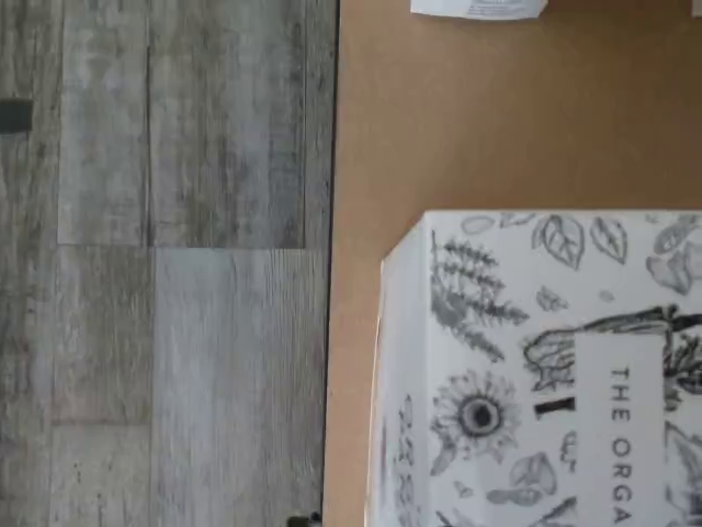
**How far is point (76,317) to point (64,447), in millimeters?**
They're about 70 millimeters apart.

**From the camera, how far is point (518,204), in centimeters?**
29.9 centimeters or so.

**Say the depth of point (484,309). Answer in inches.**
Its depth is about 4.4 inches.

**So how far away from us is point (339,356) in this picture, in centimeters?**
The camera is 29.6 centimeters from point (339,356).

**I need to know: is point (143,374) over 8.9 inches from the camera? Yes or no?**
Yes.

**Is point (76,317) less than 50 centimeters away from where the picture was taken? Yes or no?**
Yes.

